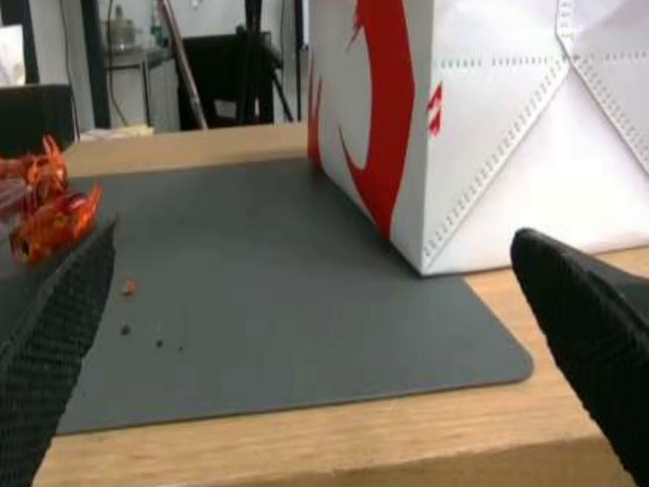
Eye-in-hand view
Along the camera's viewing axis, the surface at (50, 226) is 358 millimetres out.
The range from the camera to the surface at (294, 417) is 200 millimetres.
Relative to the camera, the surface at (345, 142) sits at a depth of 408 millimetres.
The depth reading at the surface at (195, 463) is 179 millimetres.
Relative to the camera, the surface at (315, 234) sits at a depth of 369 millimetres.
